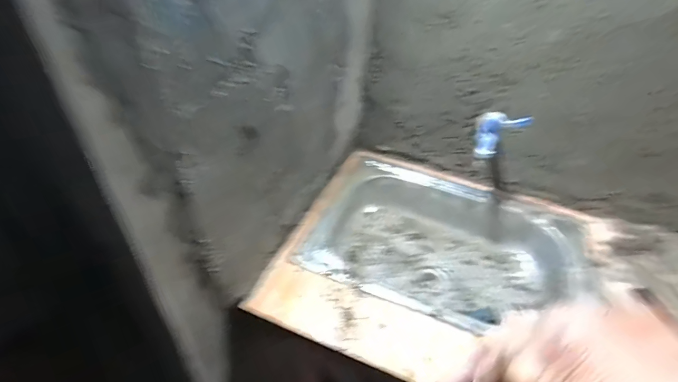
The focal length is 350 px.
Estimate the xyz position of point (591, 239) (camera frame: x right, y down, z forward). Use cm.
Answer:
(56.2, 10.9, 77.3)

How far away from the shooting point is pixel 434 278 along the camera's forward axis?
83.2 centimetres

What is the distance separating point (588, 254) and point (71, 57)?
89.4cm

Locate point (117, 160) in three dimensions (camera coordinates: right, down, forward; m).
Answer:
(-0.200, -0.028, 0.313)

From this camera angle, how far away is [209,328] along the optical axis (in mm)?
580

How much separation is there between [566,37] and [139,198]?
0.777 metres

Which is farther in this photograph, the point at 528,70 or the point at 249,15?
the point at 528,70

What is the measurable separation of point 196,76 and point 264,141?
0.170 metres

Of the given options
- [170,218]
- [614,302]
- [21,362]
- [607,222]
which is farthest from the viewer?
[21,362]

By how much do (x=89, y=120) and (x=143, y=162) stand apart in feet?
0.209

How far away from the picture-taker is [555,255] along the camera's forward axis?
760 mm

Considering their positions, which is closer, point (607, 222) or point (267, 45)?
point (267, 45)

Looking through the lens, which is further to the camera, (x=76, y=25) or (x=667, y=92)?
(x=667, y=92)

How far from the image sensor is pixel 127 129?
307 millimetres

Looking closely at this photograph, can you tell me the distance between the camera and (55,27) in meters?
0.238

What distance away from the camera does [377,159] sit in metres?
0.932

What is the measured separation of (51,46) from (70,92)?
33mm

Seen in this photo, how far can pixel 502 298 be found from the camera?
30.50 inches

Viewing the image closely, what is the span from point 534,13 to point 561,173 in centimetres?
38.2

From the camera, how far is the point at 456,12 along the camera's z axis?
705 millimetres

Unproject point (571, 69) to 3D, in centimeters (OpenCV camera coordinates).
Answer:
(46.7, -24.4, 69.8)

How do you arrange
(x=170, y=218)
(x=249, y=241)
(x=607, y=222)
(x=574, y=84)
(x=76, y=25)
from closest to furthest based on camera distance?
1. (x=76, y=25)
2. (x=170, y=218)
3. (x=249, y=241)
4. (x=574, y=84)
5. (x=607, y=222)

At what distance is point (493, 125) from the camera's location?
0.688 m
